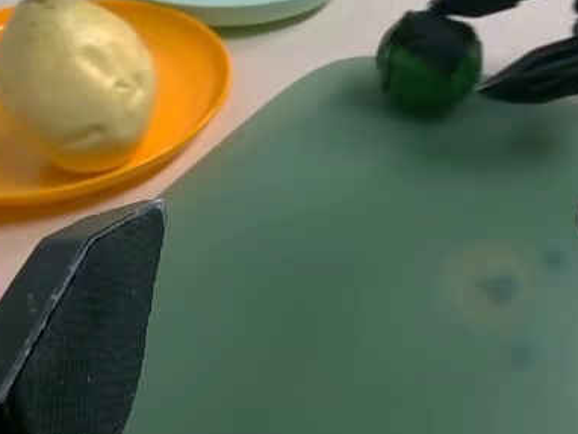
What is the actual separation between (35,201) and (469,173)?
0.666ft

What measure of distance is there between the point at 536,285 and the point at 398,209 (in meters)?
0.068

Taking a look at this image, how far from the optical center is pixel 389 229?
26.7 cm

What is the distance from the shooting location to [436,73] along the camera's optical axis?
30.0 cm

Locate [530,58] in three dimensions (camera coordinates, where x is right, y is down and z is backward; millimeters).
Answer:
(117, -77, -279)

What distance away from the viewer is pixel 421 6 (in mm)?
435

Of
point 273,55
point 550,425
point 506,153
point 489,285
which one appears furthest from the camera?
point 273,55

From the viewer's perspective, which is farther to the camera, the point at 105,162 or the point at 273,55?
the point at 273,55

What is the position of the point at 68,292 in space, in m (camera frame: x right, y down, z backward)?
(-0.025, 0.008, -0.069)

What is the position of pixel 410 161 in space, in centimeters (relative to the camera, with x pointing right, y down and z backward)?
(6.2, -2.8, -30.0)

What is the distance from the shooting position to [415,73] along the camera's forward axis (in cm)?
30.6

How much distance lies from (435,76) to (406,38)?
0.026m

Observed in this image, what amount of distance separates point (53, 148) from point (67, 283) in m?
0.218

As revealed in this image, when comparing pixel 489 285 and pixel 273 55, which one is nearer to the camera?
pixel 489 285

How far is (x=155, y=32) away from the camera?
38.6 cm

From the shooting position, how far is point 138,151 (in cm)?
30.2

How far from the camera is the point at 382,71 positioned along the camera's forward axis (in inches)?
12.91

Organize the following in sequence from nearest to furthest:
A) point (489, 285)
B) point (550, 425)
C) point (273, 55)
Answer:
1. point (550, 425)
2. point (489, 285)
3. point (273, 55)

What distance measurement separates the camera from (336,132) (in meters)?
0.319

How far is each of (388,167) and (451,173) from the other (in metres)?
0.031

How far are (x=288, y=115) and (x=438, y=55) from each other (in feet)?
0.285

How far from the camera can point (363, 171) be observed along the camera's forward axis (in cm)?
29.5
